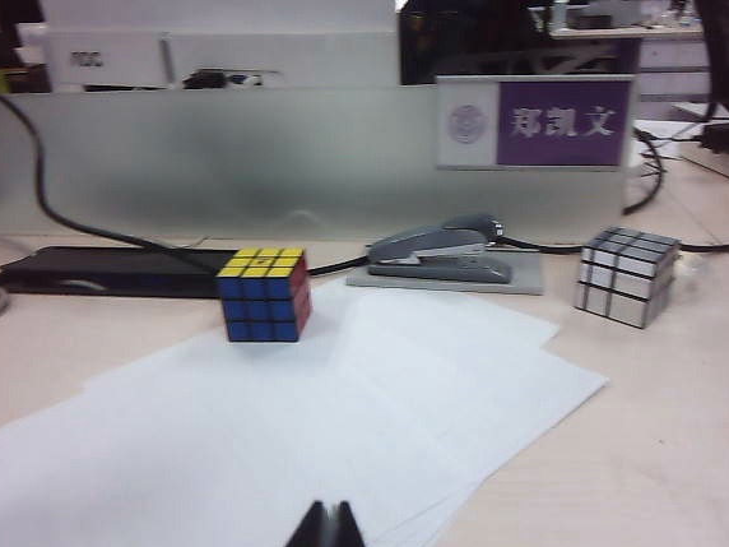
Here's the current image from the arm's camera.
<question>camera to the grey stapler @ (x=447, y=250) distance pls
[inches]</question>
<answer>21.0</answer>
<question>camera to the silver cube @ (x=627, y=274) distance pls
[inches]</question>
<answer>17.4</answer>
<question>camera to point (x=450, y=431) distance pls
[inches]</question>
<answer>13.9</answer>
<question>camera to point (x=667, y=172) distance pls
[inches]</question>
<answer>32.3</answer>
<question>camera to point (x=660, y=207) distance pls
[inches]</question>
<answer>27.4</answer>
